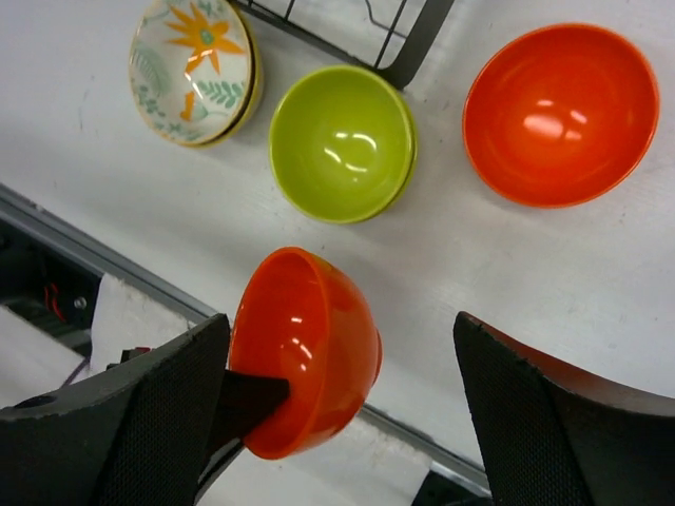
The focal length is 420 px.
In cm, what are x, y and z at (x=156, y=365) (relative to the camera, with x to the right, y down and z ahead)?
(-4.3, 2.4, 9.3)

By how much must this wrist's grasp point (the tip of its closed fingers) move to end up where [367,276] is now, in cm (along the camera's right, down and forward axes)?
(2.1, -0.2, 22.7)

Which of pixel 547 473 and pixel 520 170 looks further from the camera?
pixel 520 170

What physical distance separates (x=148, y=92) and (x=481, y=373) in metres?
0.368

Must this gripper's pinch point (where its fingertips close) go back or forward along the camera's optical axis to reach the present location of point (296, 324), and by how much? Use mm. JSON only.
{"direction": "forward", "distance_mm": 116}

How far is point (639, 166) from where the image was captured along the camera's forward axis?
294 millimetres

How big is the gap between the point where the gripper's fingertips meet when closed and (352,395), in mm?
66

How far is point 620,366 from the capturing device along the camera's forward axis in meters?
0.317

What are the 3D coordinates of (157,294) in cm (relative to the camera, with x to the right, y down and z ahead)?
(-20.9, 3.9, 45.7)

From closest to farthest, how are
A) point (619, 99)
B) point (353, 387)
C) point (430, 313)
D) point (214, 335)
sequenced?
1. point (214, 335)
2. point (353, 387)
3. point (619, 99)
4. point (430, 313)

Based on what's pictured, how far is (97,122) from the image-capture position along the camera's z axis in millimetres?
456

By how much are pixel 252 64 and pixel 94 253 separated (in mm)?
315

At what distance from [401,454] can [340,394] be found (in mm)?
238

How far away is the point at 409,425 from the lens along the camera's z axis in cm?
38.4

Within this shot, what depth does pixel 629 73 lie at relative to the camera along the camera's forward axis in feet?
0.798

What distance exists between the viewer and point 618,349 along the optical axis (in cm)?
31.6

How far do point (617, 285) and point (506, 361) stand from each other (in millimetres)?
268

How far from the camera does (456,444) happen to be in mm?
372

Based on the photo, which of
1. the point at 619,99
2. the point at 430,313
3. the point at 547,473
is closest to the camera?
the point at 547,473

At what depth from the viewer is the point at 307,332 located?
10.37 inches

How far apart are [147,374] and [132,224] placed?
0.426 m

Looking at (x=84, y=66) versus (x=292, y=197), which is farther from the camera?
(x=84, y=66)

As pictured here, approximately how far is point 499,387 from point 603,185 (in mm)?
214

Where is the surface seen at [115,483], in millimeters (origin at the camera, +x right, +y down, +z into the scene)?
(-41, 40, 73)

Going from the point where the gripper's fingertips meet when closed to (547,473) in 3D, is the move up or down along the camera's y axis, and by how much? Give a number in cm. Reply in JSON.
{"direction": "down", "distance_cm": 2.4}

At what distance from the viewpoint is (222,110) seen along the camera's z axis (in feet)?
1.232

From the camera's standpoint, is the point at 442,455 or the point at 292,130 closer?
the point at 292,130
